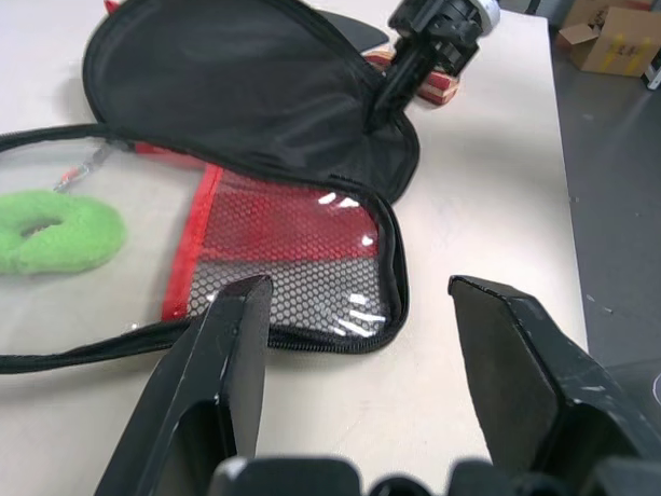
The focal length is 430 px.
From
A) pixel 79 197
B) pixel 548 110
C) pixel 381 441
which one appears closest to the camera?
pixel 381 441

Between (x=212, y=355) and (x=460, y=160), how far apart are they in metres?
0.322

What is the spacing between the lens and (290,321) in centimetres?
21.4

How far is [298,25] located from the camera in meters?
0.371

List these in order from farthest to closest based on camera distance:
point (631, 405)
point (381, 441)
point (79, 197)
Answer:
point (79, 197) > point (381, 441) > point (631, 405)

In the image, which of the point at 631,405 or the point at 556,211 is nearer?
the point at 631,405

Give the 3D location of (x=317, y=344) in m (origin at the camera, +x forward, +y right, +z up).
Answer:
(0.203, -0.006, -0.046)

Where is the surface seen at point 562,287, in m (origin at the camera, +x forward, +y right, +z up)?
(0.264, 0.144, -0.024)

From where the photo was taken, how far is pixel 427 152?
1.151 ft

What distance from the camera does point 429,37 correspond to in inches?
12.28

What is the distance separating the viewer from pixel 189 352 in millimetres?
68

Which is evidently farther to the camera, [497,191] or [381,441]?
[497,191]

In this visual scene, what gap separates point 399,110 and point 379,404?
23.5 cm

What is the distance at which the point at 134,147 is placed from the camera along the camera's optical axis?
296 mm

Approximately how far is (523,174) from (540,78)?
0.728 feet

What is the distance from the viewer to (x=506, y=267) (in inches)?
10.66

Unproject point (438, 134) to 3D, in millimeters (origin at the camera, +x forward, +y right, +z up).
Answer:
(374, 94, 100)

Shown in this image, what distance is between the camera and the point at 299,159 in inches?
11.84

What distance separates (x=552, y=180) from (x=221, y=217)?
0.265 meters

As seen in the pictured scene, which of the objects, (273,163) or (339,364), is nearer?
(339,364)

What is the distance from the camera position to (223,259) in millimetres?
231

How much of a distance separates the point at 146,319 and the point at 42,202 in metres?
0.101

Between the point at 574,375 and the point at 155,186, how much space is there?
0.272 metres
